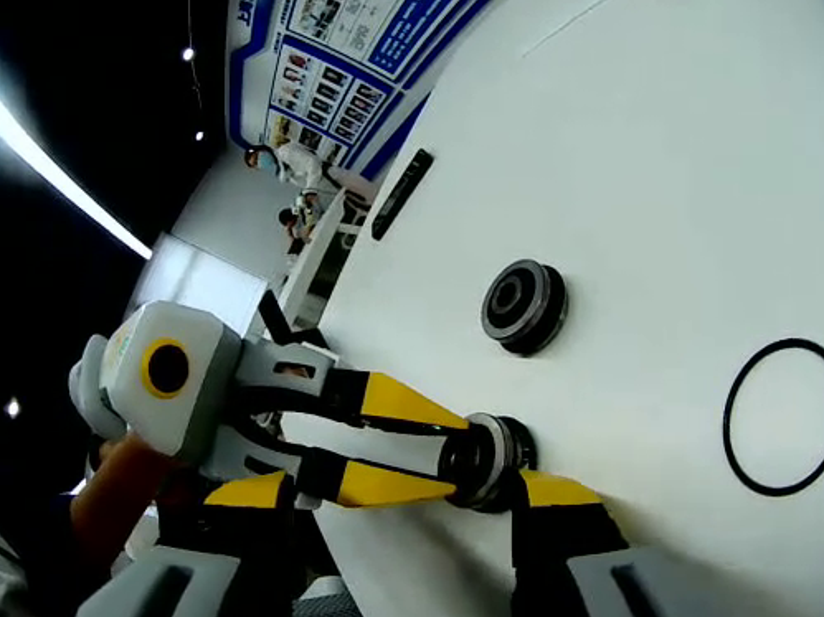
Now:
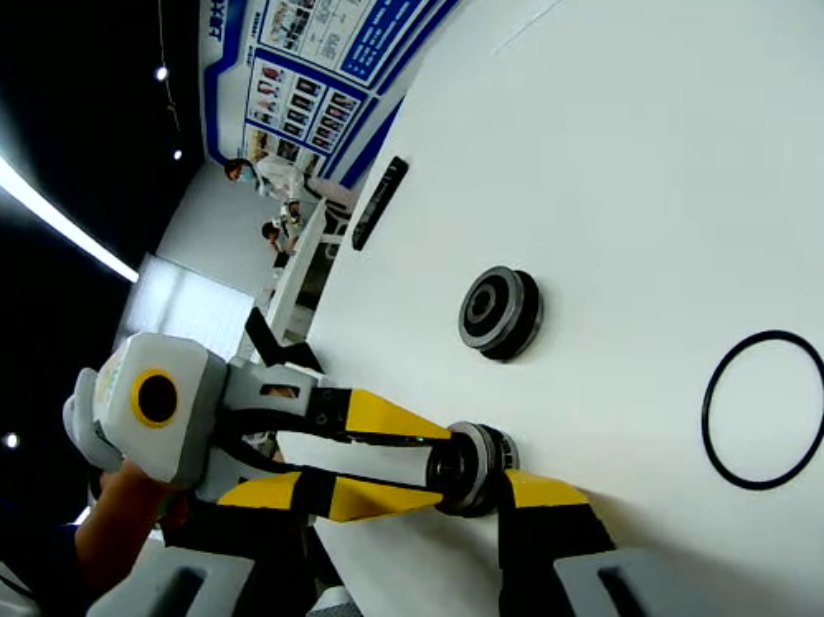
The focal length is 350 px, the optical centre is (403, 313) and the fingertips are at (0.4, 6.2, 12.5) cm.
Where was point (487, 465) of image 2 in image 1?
[503, 459]
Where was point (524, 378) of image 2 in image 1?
[545, 373]
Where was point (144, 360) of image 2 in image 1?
[157, 328]
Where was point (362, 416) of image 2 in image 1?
[379, 400]
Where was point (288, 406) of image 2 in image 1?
[302, 386]
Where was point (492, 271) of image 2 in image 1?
[520, 263]
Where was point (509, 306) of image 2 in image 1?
[535, 299]
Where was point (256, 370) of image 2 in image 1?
[271, 347]
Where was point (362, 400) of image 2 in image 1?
[380, 383]
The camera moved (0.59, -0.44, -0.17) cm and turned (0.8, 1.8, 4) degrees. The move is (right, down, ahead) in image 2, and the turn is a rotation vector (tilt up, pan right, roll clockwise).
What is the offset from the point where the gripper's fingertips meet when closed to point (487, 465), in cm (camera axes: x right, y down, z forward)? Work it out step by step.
In image 1: (503, 459)
Lens distortion: too large to triangulate
Estimated depth ≈ 12.2 cm
Right of the camera ≈ 3.2 cm
Down from the camera ≈ 5.8 cm
From the fingertips = (right, down, depth) - fingertips = (3.2, 5.8, 12.2) - (0.4, 6.2, 12.5) = (2.8, -0.4, -0.3) cm
Would closing now pinch that exact spot? maybe
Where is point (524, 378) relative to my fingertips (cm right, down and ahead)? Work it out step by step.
In image 1: (545, 373)
Lens distortion: too large to triangulate
Estimated depth ≈ 14.6 cm
Right of the camera ≈ 5.3 cm
Down from the camera ≈ 2.9 cm
From the fingertips = (right, down, depth) - fingertips = (5.3, 2.9, 14.6) - (0.4, 6.2, 12.5) = (4.9, -3.3, 2.1) cm
Would closing now pinch that exact spot? no
